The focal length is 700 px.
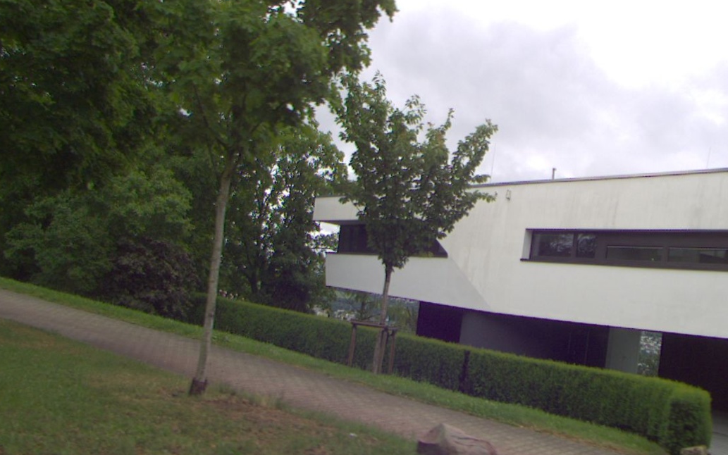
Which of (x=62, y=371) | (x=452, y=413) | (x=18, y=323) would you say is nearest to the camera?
(x=62, y=371)

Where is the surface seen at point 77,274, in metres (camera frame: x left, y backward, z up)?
(10.09, -26.04, -1.66)

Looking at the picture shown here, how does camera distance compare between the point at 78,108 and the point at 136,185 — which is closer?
the point at 78,108

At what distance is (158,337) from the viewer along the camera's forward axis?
14.0 m

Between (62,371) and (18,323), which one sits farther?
(18,323)

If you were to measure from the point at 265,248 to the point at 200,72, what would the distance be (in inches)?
1362

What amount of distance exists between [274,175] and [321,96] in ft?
126

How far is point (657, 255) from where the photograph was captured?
21.9 meters

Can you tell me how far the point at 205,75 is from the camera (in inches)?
271

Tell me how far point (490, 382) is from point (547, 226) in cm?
777

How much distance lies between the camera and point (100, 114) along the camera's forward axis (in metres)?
10.5

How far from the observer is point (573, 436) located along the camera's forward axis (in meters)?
9.07

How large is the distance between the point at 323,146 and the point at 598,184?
21388 mm

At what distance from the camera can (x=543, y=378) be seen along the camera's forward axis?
50.6ft

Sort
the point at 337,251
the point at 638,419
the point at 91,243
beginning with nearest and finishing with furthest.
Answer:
the point at 638,419 < the point at 91,243 < the point at 337,251

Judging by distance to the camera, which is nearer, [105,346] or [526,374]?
[105,346]

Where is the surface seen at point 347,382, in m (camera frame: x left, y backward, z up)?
(0.26, -11.54, -2.48)

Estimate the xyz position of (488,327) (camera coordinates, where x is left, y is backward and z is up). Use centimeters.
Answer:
(-459, -2520, -354)

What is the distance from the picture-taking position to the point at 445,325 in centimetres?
3415

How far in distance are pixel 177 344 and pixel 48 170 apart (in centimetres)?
419

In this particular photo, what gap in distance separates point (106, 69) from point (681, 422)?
8.57m

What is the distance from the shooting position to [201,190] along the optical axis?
36.6 m

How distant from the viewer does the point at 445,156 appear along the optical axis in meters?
13.5
